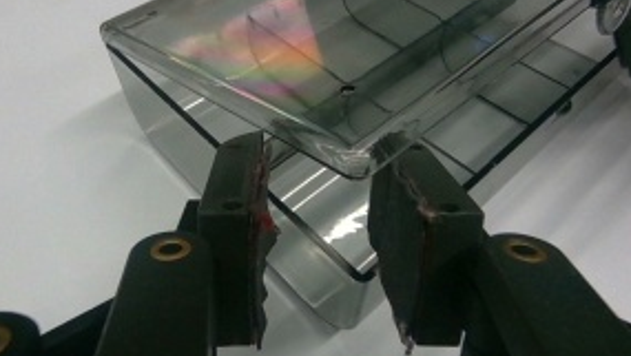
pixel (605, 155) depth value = 20 cm.
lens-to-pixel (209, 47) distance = 19 cm.
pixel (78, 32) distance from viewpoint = 24 cm.
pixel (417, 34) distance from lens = 23 cm.
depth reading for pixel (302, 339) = 15 cm.
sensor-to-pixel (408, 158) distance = 9 cm.
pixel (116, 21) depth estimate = 17 cm.
